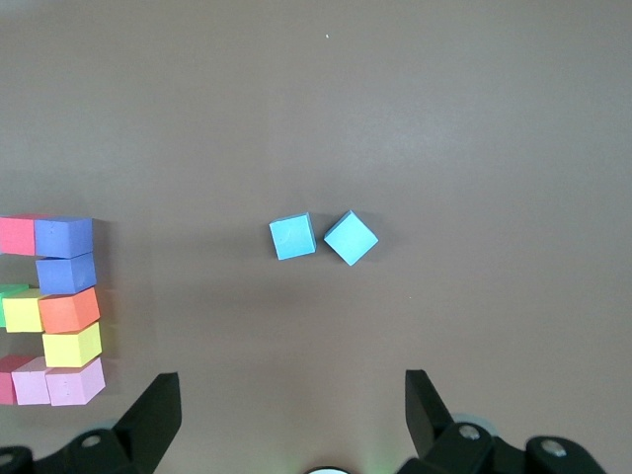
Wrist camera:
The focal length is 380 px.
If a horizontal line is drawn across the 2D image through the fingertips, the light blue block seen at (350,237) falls above it.
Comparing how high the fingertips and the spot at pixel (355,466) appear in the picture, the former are higher.
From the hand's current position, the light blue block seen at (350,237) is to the right.
